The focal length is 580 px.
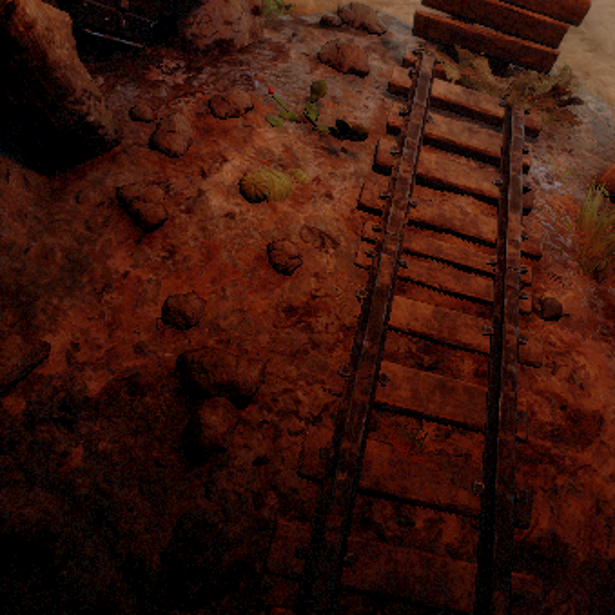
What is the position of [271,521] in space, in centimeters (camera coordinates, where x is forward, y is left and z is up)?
(250, 13, -87)

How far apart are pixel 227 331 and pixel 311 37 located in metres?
2.80

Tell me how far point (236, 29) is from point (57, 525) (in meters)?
3.33

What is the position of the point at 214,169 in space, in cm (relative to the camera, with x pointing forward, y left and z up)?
(337, 50, 79)

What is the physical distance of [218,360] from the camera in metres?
2.63

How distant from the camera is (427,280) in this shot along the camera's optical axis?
3.19 metres

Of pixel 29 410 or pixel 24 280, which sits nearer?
pixel 29 410

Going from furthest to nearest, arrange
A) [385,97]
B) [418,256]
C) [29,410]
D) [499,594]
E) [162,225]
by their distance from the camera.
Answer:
[385,97] → [418,256] → [162,225] → [29,410] → [499,594]

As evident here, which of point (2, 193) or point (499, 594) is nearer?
point (499, 594)

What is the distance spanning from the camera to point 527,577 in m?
2.46

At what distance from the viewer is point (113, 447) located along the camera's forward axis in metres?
2.59

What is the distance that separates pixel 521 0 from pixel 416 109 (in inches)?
42.3

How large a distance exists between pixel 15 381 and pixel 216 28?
2.77m

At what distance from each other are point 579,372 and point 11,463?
8.80ft

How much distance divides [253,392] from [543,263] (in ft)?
6.50

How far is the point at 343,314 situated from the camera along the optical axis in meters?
3.01

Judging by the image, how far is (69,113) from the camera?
2.89 meters

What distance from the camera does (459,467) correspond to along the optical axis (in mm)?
2676

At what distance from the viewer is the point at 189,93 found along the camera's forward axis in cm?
380

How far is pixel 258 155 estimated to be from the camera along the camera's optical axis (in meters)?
3.51

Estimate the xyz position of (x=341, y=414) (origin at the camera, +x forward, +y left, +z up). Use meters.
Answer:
(2.73, -0.18, -0.49)

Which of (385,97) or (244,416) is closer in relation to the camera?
(244,416)

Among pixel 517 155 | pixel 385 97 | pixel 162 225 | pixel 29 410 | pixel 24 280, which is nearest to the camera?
pixel 29 410
